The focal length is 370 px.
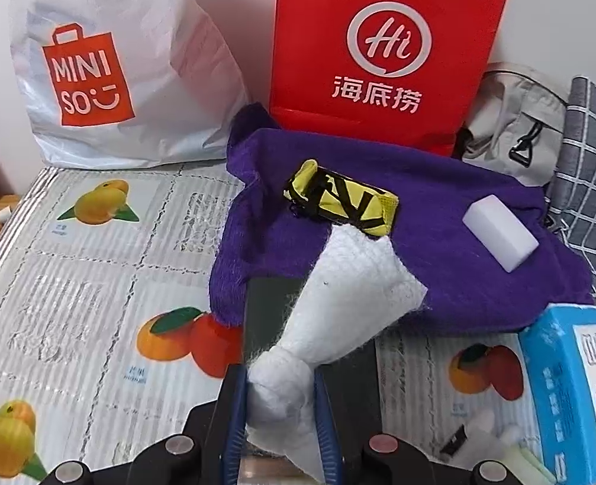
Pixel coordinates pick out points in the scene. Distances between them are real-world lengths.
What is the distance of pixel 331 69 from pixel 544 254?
0.993 feet

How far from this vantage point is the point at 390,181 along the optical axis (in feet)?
1.327

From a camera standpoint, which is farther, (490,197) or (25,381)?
(490,197)

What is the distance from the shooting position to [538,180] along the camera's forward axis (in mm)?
398

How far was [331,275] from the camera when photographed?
119mm

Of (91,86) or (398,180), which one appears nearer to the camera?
(91,86)

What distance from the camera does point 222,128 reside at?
0.366 metres

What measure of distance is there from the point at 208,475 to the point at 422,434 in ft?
0.719

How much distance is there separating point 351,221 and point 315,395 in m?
0.229

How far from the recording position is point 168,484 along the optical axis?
56mm

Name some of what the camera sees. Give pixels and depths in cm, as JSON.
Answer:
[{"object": "white cloth", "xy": [332, 321], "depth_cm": 11.7}, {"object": "purple towel", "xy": [451, 239], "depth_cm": 36.0}]

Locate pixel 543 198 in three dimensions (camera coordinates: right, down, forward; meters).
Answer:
(0.287, -0.060, 0.356)

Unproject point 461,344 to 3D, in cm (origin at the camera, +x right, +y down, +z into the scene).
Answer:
(14.2, 8.4, 28.2)

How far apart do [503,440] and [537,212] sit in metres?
0.263

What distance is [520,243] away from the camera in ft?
1.082

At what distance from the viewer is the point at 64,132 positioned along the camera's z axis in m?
0.309

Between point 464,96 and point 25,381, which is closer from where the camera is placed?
point 25,381

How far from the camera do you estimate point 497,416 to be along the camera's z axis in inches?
9.54
